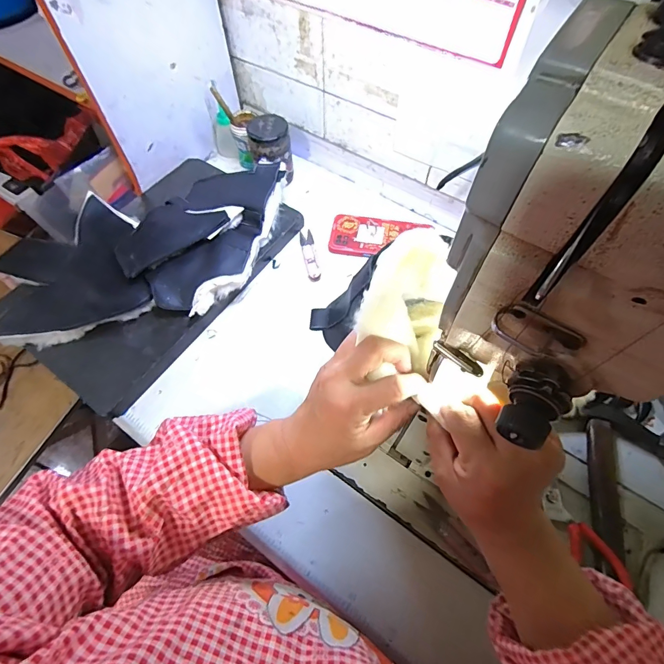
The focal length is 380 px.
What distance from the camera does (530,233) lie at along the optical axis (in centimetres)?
12.0

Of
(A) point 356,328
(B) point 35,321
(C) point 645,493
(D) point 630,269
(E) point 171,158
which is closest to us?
(D) point 630,269

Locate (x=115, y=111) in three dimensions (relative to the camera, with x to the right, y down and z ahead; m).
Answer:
(-0.303, -0.309, 0.538)

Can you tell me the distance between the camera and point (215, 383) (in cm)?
51.0

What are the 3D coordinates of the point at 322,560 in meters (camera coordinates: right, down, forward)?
(-0.010, 0.245, 0.413)

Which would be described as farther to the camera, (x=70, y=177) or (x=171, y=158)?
(x=171, y=158)

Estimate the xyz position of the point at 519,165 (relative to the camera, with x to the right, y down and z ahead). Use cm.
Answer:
(5.3, -4.7, 10.9)

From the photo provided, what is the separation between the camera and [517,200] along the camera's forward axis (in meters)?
0.115

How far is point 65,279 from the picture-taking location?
542mm

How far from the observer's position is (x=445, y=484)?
0.260m

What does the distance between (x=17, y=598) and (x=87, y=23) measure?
57.9 cm

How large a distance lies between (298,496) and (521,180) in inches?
16.30

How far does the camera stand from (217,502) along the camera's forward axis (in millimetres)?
276

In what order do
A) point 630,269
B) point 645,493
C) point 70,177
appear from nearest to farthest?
point 630,269 → point 645,493 → point 70,177

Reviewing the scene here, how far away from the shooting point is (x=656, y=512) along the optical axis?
428mm

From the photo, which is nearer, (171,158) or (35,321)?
(35,321)

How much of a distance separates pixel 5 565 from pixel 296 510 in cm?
27.0

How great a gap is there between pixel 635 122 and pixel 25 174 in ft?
3.048

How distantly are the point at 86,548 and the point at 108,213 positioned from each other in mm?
482

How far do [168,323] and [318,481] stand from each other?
0.287m

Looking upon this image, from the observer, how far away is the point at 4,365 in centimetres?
77.0

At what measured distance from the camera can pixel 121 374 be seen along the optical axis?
1.590 ft
